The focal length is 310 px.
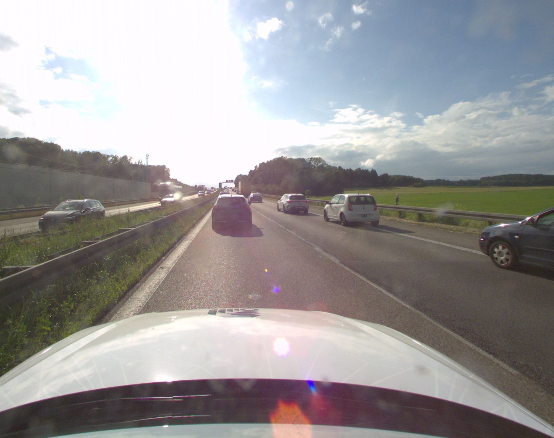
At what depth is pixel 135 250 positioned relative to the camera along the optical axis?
6515 millimetres

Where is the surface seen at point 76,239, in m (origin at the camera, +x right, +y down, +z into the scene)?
(-3.64, 0.39, 5.19)

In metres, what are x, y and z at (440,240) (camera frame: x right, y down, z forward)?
(4.95, 0.60, 10.71)

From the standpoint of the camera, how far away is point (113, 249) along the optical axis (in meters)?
5.59

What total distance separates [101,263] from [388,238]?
351 inches

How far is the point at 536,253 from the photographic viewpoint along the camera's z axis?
633cm

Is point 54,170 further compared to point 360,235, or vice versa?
point 54,170

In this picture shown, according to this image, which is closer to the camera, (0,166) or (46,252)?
(46,252)

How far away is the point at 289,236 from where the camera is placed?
11.1 metres

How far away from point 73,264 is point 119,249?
2.09m

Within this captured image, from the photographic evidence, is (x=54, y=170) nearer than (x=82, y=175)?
Yes

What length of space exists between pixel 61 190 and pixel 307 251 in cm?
4756

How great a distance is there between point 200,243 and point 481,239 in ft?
22.8

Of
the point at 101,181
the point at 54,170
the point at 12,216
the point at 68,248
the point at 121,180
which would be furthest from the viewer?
the point at 121,180

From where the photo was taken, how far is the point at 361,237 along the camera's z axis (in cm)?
1109

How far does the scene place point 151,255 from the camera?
682 centimetres

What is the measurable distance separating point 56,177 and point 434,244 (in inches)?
1902

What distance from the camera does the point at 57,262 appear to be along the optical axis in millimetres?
3688

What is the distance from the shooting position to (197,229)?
13.1 meters

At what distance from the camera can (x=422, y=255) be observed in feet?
26.5

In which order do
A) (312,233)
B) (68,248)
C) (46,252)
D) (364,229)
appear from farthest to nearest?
1. (364,229)
2. (312,233)
3. (68,248)
4. (46,252)

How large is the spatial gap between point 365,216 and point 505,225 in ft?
24.3

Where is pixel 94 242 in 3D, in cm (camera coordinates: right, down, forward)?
(-340, 45, 537)
